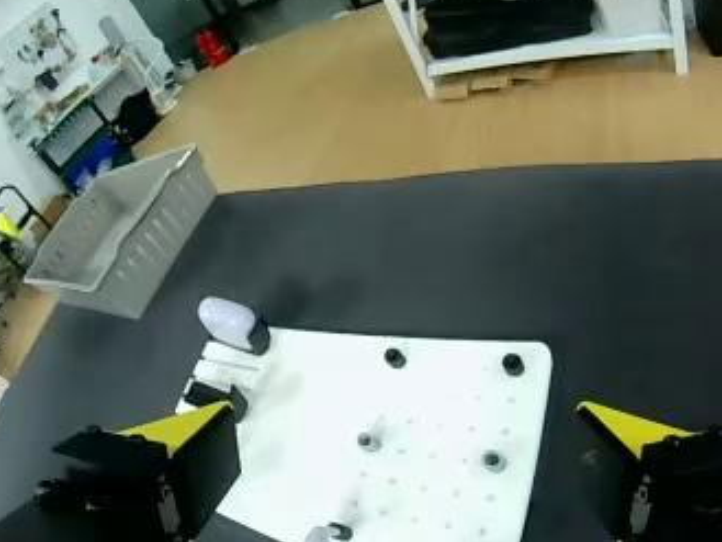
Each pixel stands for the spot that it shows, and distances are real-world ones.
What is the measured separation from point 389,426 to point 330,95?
243.5 centimetres

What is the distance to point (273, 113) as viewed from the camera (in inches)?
103.90

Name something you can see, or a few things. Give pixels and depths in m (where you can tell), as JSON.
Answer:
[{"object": "grey box", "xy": [130, 227]}, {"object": "board", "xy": [424, 507], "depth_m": 0.238}]

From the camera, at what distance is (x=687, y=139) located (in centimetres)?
119.9

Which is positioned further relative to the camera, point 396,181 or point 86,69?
point 86,69

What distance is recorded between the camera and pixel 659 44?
1351 millimetres

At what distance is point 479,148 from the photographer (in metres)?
1.626

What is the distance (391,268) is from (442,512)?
0.658 feet

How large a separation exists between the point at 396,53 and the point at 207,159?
127.9cm

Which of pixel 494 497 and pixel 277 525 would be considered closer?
pixel 494 497

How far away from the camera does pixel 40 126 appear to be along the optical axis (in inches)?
111.01

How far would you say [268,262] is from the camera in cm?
46.3

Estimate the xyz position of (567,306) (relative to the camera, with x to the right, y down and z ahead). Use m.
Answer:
(0.133, 0.024, 0.281)

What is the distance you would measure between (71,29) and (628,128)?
4.077m

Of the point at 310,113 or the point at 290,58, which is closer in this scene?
the point at 310,113

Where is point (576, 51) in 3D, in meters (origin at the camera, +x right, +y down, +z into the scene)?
(0.839, -0.880, 1.562)

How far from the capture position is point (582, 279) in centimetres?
28.6

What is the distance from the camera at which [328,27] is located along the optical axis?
3382 millimetres
